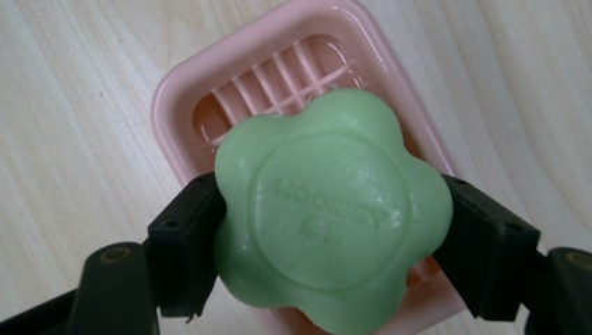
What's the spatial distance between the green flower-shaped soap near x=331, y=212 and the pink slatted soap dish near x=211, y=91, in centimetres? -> 6.7 cm
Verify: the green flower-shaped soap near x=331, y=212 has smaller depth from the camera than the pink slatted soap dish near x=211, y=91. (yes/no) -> yes
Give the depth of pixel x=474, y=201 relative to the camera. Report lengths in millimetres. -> 77 mm
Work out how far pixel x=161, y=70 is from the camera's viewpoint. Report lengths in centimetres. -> 13.5 cm
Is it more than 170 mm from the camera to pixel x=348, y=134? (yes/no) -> no
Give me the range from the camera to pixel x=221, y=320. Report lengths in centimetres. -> 14.0 cm
